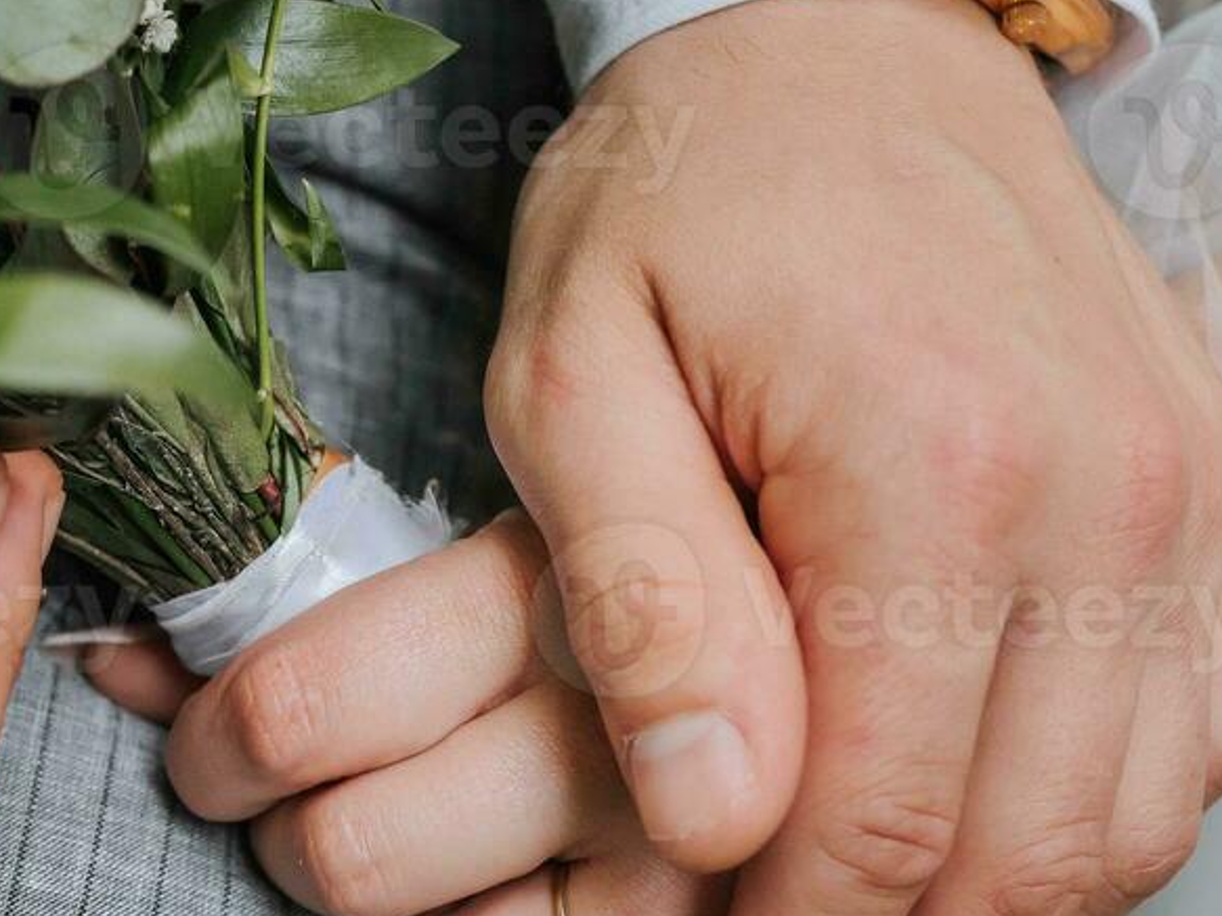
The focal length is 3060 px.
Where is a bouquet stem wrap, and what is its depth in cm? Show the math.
Position in the image: (309, 562)
Edge pixels: (177, 646), (434, 489)
Size in the image = sqrt((434 - 177)**2 + (646 - 489)**2) = 301 px
Real size ~ 3.6 cm
Depth = focal length * real size / size in the image = 3060 * 3.6 / 301 = 36.6 cm
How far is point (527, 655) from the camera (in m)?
0.361
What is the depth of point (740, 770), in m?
0.333
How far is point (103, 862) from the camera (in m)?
0.362
